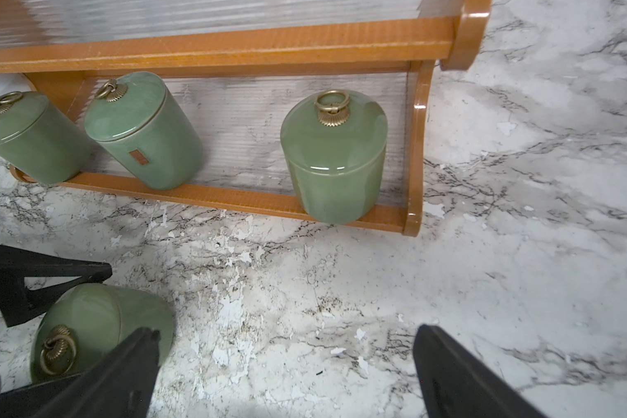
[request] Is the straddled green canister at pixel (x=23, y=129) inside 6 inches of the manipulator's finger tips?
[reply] No
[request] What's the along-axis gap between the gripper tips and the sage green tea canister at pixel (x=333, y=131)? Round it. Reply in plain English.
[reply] Roughly 5 inches.
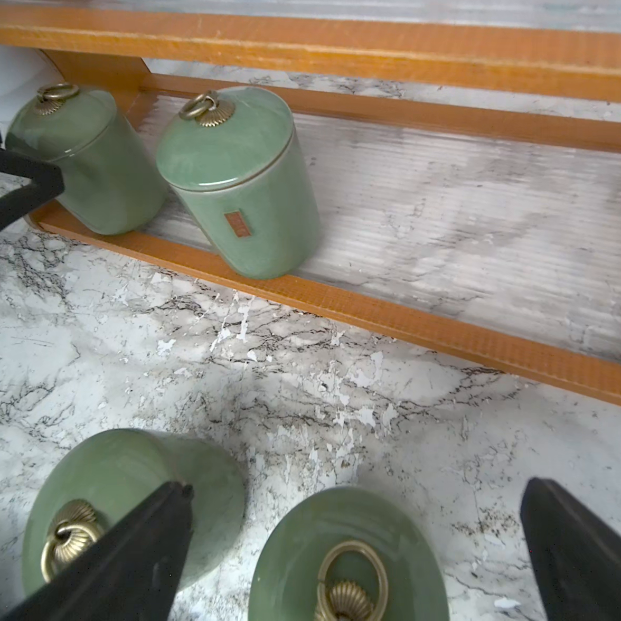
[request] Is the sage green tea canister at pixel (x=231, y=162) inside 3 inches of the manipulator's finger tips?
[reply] No
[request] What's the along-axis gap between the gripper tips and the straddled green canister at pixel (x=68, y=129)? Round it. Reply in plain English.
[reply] Roughly 7 inches.
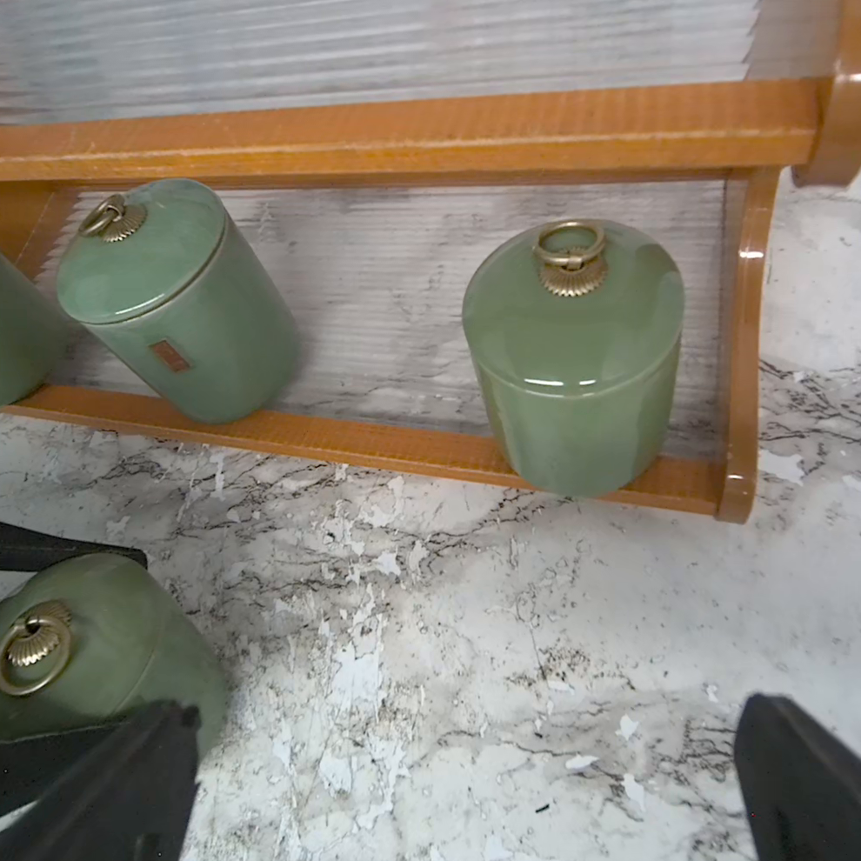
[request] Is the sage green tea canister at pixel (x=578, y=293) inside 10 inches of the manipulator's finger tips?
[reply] Yes
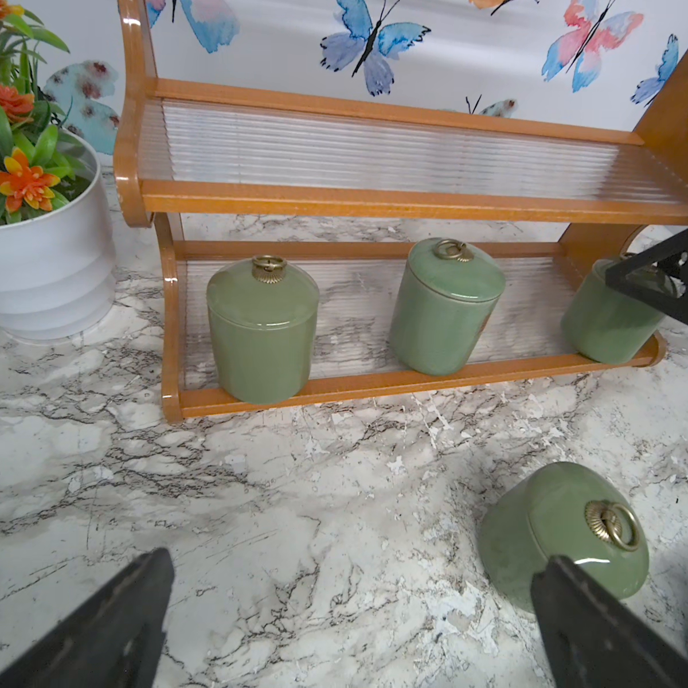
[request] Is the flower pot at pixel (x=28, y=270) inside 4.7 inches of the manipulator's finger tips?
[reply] No
